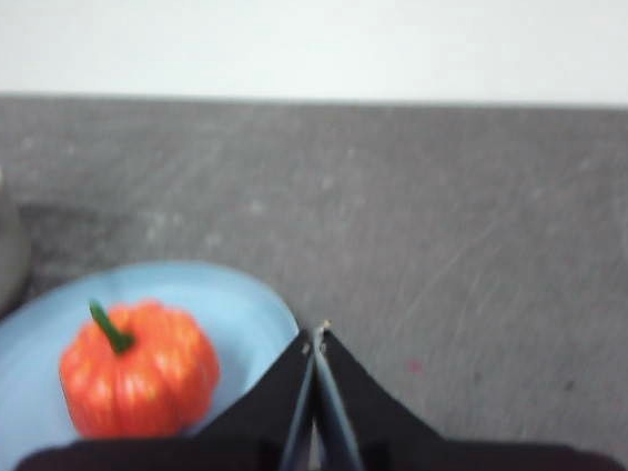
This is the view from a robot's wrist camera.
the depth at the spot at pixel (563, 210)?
46.4 cm
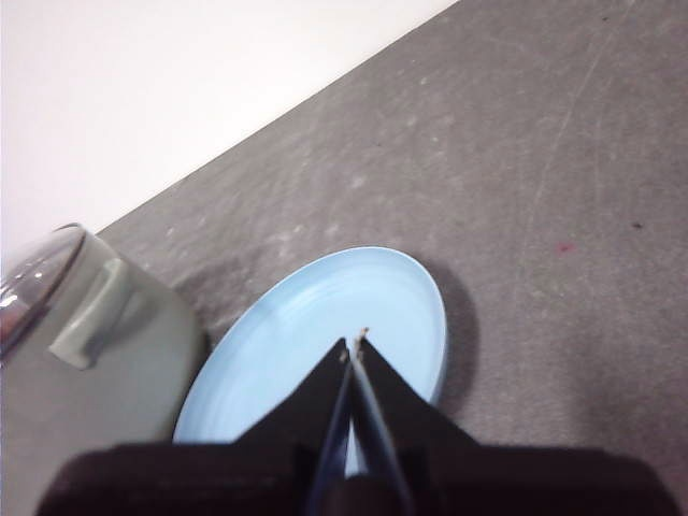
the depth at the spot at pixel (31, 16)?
72.1 cm
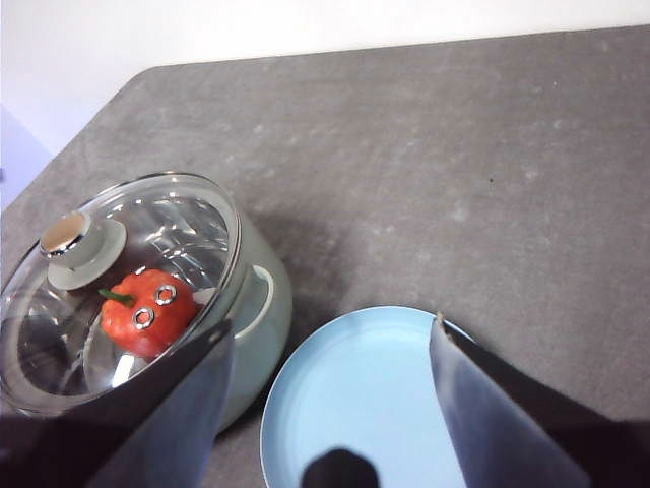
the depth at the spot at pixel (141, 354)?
40.6 cm
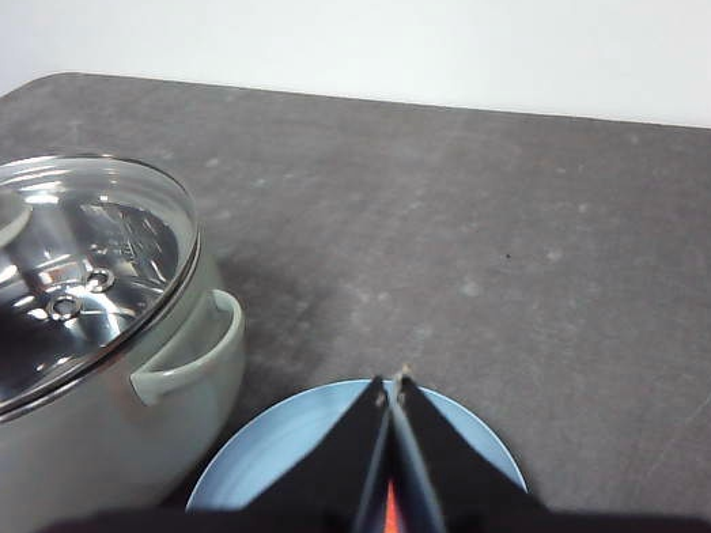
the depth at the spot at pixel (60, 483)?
31.8 cm
